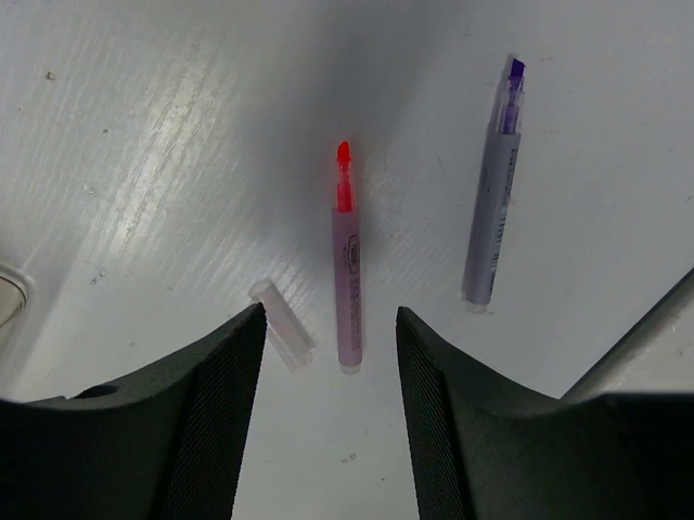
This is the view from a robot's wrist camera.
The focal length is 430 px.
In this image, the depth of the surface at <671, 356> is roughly 0.228 metres.
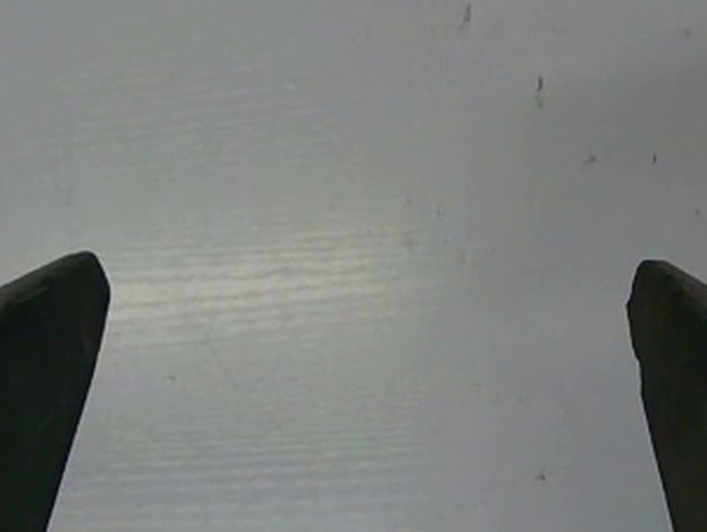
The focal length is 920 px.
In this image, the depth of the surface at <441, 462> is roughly 0.298 metres.
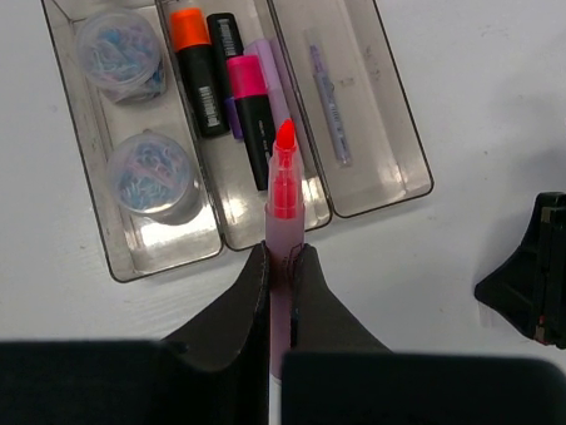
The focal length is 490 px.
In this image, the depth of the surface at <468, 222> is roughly 0.413 metres.
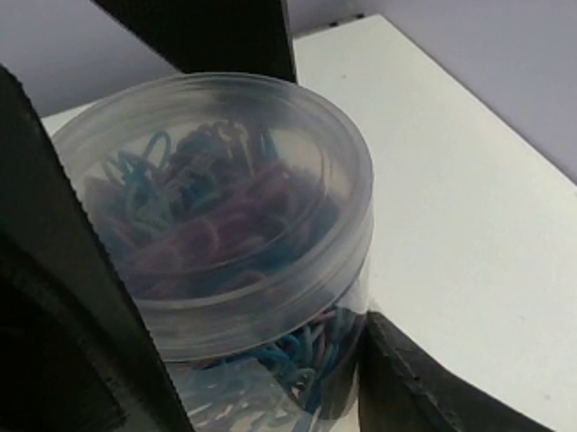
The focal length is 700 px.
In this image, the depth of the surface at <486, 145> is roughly 0.537 metres.
